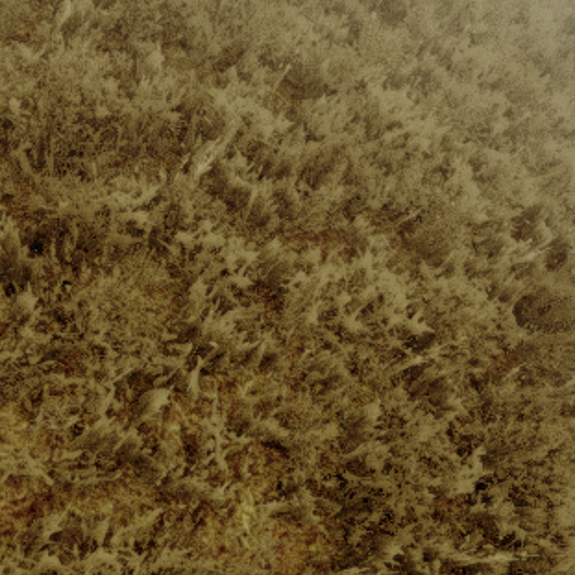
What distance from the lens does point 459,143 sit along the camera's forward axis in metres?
5.35

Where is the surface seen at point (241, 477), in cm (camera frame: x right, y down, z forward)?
(-26, 106, 327)

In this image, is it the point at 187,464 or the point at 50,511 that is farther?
the point at 187,464

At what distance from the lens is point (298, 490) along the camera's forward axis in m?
3.24

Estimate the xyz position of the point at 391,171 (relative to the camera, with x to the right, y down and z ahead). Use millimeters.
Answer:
(872, -973, 4975)

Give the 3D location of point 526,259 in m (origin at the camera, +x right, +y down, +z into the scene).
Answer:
(2.02, -0.23, 4.98)

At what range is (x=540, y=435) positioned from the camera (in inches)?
145

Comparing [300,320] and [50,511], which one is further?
[300,320]

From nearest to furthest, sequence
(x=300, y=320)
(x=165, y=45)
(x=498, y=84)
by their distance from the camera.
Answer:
(x=300, y=320)
(x=165, y=45)
(x=498, y=84)

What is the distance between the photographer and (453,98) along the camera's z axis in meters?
5.55

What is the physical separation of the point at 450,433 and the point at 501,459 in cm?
38

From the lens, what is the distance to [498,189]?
5.32 m

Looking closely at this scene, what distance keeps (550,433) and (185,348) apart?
2311mm

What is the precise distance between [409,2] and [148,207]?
3.95 meters

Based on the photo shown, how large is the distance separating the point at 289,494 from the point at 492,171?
3475 mm

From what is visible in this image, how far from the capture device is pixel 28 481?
278 centimetres

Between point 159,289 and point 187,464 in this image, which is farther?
point 159,289

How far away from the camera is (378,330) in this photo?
386 centimetres

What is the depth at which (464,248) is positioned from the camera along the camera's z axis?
16.0 ft

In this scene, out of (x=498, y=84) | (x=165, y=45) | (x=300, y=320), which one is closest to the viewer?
(x=300, y=320)

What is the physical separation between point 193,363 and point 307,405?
0.71 m

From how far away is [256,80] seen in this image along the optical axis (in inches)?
183

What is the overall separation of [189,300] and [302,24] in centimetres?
285
